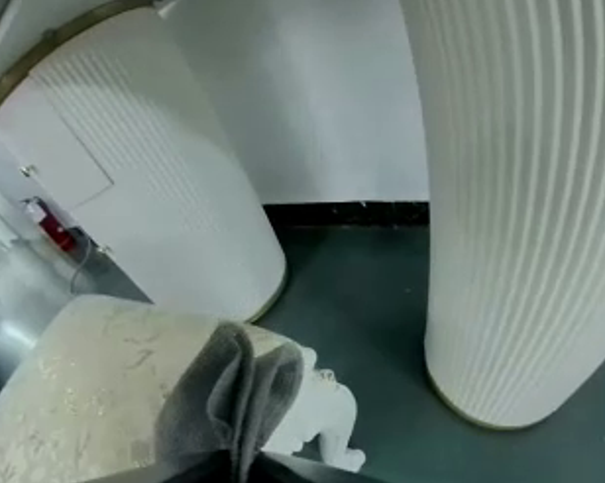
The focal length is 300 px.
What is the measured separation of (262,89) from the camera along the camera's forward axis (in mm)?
709

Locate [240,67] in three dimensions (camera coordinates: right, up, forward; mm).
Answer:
(-135, 427, 683)

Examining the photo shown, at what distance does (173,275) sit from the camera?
0.59 meters

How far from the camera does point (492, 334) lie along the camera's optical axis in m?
0.32

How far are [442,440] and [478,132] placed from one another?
18.72 inches

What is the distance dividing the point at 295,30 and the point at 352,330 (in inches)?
26.02

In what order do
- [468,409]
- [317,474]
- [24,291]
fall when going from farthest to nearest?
[24,291], [468,409], [317,474]

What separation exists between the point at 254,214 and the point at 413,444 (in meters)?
0.56

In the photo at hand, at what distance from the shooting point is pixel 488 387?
0.36m

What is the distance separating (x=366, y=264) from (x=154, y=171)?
1.818ft

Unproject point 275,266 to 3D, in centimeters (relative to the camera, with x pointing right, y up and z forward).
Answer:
(-6.6, -6.2, 75.5)

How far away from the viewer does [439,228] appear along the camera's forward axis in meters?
0.36

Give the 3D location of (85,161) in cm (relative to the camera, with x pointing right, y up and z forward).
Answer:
(-34.8, 14.6, 41.2)

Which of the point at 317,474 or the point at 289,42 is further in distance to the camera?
the point at 289,42

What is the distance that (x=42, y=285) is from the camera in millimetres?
1426

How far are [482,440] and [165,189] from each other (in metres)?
0.70

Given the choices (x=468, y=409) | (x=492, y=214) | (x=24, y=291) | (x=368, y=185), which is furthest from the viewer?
(x=24, y=291)

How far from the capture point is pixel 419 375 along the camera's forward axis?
1.748ft

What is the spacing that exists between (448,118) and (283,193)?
68.8 centimetres

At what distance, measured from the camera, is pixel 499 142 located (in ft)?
0.72

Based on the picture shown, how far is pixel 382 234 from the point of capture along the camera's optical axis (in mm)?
851

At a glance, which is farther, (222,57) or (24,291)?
(24,291)

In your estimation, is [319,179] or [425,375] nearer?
[425,375]
